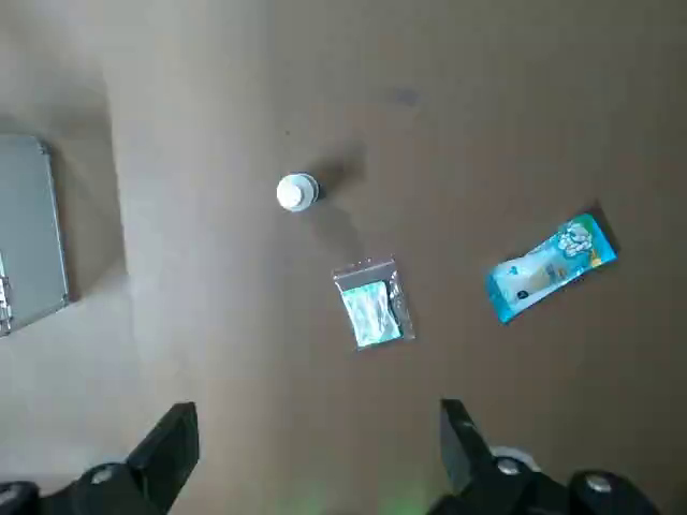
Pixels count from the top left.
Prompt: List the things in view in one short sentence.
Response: There is a small white-topped item, a clear plastic packet with something pale blue inside, a blue wrapped package, part of a grey object and two black gripper fingers.

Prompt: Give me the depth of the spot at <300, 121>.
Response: 553 millimeters.

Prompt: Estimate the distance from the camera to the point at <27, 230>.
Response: 543 millimeters.

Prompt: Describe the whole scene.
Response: The camera looks down on a plain brownish surface with a few small items spread across it, including a white-topped item, a clear packet and a blue wrapped package. A grey object with a metallic-looking edge is partly visible at the left. Two dark gripper fingers reach in from the bottom of the picture.

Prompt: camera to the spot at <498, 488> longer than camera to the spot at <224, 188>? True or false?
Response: False.

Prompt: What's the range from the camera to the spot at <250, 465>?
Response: 677 millimeters.

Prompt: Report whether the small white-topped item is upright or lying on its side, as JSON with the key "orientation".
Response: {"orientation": "upright"}

